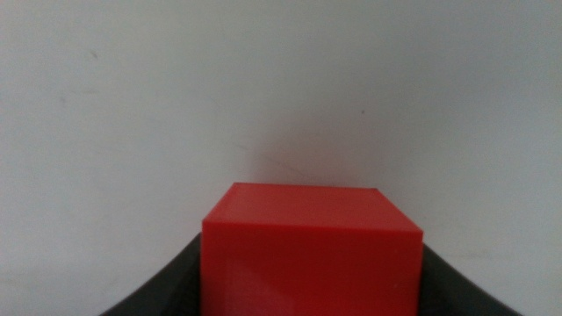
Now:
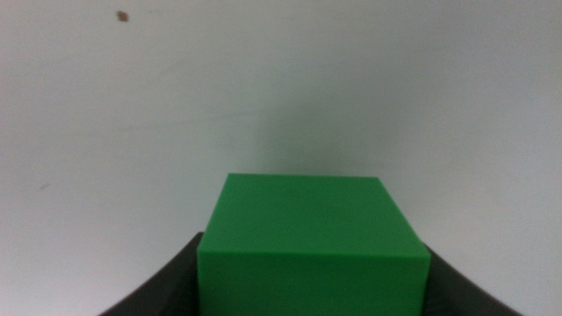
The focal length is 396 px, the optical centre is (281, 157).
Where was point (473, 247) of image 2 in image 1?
out of view
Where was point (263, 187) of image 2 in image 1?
moved
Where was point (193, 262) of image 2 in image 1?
on the gripper
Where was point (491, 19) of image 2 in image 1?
out of view
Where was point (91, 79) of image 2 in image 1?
out of view
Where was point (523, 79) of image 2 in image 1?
out of view
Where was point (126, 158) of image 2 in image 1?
out of view
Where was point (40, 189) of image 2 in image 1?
out of view
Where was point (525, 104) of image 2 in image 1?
out of view
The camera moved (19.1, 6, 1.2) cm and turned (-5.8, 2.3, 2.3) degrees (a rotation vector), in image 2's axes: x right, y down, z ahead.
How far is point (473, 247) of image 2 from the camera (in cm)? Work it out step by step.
In image 1: out of view, so can't triangulate
Depth ≈ 17.9 cm
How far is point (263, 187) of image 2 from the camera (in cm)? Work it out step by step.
In image 1: it moved, so can't triangulate
Depth ≈ 13.3 cm
